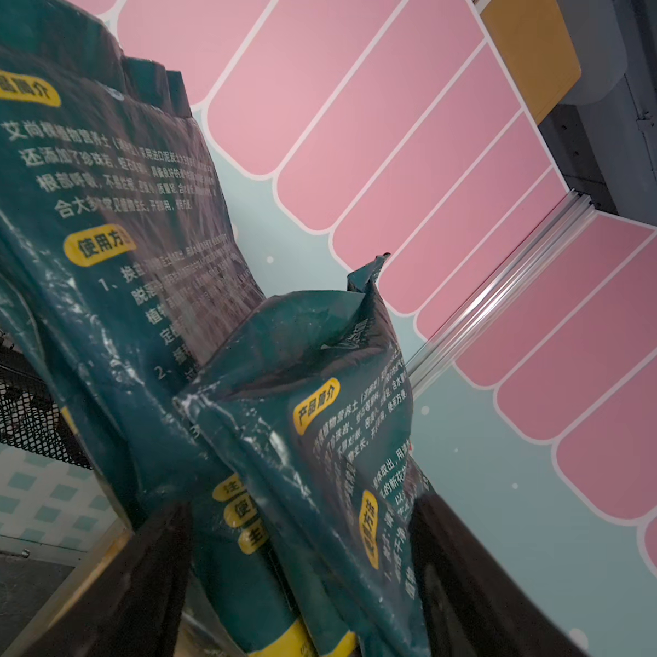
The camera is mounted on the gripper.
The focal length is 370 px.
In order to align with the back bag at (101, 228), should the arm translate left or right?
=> left
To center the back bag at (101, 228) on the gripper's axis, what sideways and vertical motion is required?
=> left: 2.6in, then up: 2.3in
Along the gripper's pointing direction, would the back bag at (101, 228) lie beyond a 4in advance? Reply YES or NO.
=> NO
